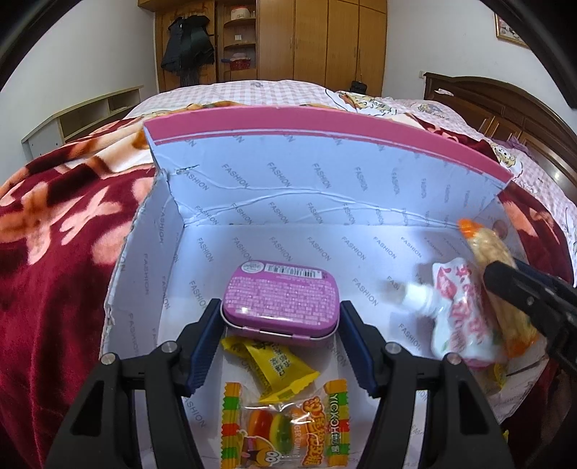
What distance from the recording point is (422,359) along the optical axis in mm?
65

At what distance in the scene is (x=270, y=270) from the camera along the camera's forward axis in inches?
4.68

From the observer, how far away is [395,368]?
6.1cm

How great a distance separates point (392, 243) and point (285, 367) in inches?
4.92

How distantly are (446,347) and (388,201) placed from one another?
0.110 m

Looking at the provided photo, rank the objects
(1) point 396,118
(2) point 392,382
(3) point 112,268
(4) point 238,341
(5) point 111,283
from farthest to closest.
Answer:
(1) point 396,118 → (3) point 112,268 → (4) point 238,341 → (5) point 111,283 → (2) point 392,382

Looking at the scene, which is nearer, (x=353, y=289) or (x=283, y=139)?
(x=283, y=139)

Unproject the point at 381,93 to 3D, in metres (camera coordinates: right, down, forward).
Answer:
(1.365, -2.042, 2.191)

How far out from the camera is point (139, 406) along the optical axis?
0.074 meters

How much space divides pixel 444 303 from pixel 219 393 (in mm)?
134

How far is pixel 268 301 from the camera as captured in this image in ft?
0.336

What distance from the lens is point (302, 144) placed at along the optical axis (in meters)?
0.112

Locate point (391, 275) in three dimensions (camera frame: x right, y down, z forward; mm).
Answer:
(80, 21, 142)

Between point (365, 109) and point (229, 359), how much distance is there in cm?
84.2

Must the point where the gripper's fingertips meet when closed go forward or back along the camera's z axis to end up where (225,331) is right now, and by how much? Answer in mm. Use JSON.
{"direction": "back", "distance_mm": 20}

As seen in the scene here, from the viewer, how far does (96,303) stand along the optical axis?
0.364ft

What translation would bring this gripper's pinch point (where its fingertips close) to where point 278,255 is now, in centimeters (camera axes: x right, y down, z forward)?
(0.0, -2.9, 1.9)

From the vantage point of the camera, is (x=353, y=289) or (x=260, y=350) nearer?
(x=260, y=350)

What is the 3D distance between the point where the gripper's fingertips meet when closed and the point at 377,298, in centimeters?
6.4

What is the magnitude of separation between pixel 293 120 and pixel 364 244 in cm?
10.3

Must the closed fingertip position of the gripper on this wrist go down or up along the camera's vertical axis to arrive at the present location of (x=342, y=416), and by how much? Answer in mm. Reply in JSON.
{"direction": "down", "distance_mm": 42}

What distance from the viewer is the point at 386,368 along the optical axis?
0.066m

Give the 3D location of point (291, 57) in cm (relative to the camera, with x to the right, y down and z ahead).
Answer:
(14.1, -219.3, 187.5)

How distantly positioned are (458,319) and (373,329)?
60mm

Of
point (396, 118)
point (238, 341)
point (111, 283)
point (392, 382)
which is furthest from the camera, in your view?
point (396, 118)

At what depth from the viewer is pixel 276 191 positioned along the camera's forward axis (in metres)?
0.143

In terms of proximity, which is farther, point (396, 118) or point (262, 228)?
point (396, 118)
